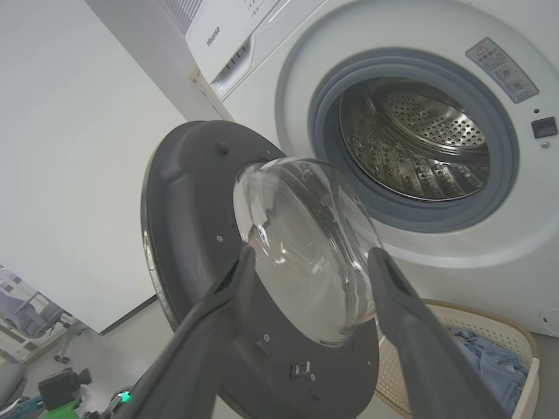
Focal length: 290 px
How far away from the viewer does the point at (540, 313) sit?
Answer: I'd say 17.5 inches.
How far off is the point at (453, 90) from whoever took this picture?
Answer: About 12.2 inches from the camera.
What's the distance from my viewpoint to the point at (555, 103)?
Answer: Around 10.0 inches.
